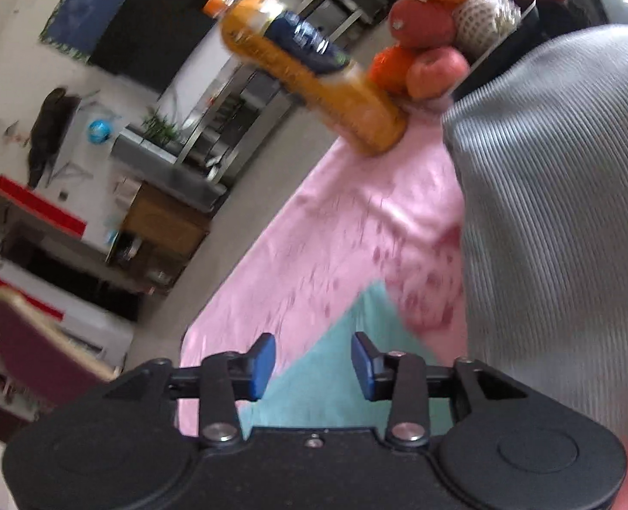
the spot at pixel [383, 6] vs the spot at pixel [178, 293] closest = the spot at pixel [383, 6]
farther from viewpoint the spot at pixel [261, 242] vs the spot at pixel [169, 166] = the spot at pixel [169, 166]
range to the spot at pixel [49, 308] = 9.2ft
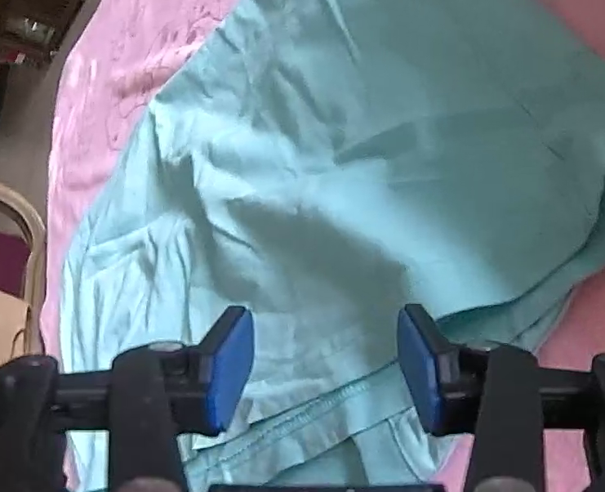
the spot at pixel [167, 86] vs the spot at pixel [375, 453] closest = the spot at pixel [375, 453]
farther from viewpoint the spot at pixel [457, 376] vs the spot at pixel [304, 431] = the spot at pixel [304, 431]
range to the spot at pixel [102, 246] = 1.3ft
